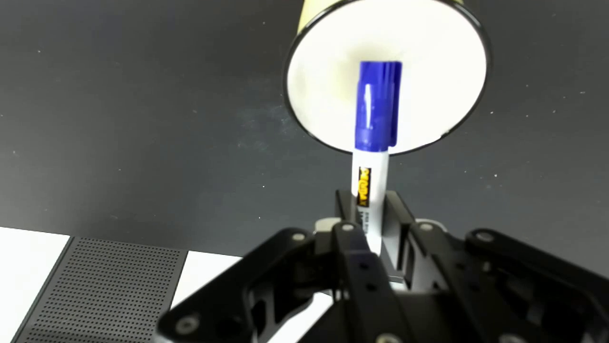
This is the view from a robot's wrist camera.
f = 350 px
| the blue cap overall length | 3.6 centimetres |
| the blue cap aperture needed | 1.7 centimetres |
